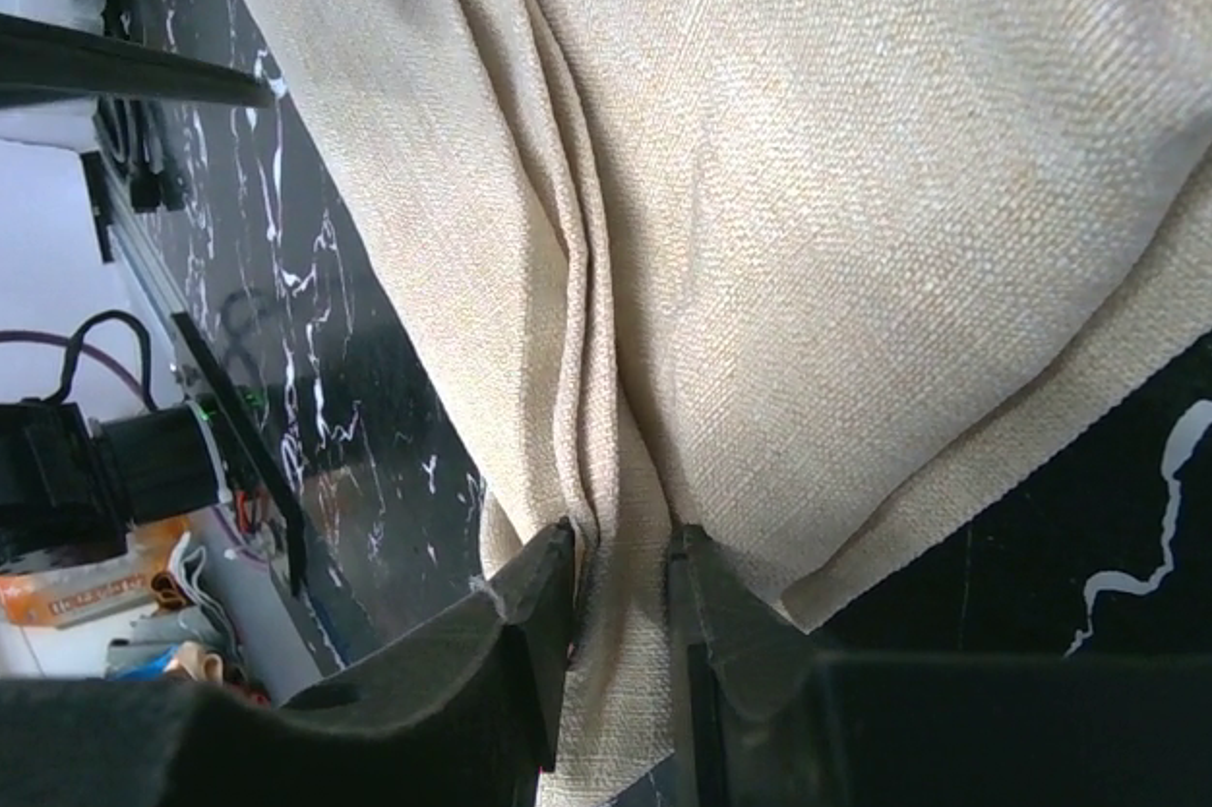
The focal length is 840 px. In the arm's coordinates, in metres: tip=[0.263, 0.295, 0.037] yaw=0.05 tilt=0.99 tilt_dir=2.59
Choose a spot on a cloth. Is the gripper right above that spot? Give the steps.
Cloth: at (804, 225)
Where the gripper would land: (615, 541)
Gap right in the image ~ 0.032 m
Gap up in the image ~ 0.057 m
Image right, in the arm's axes = (cos(yaw), sin(yaw)) = (cos(0.05), sin(0.05)) = (0.999, 0.050)
Image up, in the arm's axes = (-sin(yaw), cos(yaw)) = (-0.050, 0.999)
Move = gap right * image right + gap up * image up = 0.032 * (0.999, 0.050) + 0.057 * (-0.050, 0.999) = (0.029, 0.059) m
Target = tip + move = (0.263, 0.295) + (0.029, 0.059) = (0.292, 0.354) m
Distance to move = sqrt(0.029**2 + 0.059**2) = 0.066 m
Lined up (within 0.02 m)? 0.066 >= 0.02, so no
